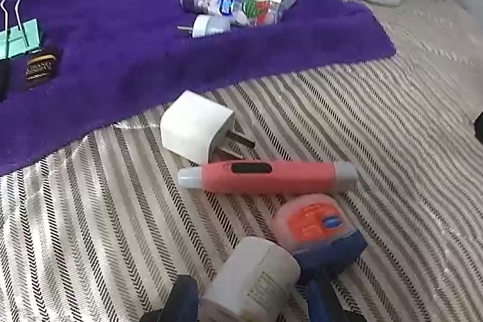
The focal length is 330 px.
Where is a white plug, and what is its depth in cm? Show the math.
Pixel: (196, 131)
Edge pixels: (192, 162), (221, 105)
Size in pixels = sqrt((221 - 192)**2 + (162 - 105)**2) = 64 px
Physical size ~ 3.1 cm
Depth = focal length * physical size / size in pixels = 330 * 3.1 / 64 = 16.0 cm
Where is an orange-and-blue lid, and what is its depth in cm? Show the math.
Pixel: (308, 222)
Edge pixels: (298, 197), (338, 273)
Size in pixels = sqrt((338 - 298)**2 + (273 - 197)**2) = 86 px
Physical size ~ 3.8 cm
Depth = focal length * physical size / size in pixels = 330 * 3.8 / 86 = 14.6 cm
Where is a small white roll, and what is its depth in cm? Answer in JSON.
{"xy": [250, 287], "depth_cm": 11.0}
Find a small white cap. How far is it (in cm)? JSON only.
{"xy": [206, 25], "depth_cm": 19.4}
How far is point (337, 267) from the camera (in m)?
0.14
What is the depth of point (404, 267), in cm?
15.0
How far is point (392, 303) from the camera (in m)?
0.14
